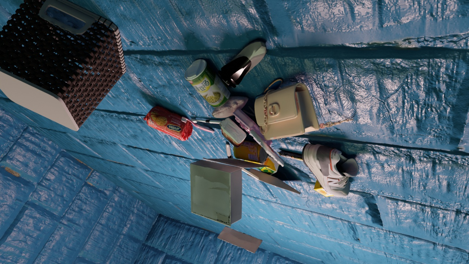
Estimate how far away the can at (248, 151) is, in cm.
113.9
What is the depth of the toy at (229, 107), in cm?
92.5
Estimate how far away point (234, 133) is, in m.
1.00
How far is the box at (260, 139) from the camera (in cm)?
94.1
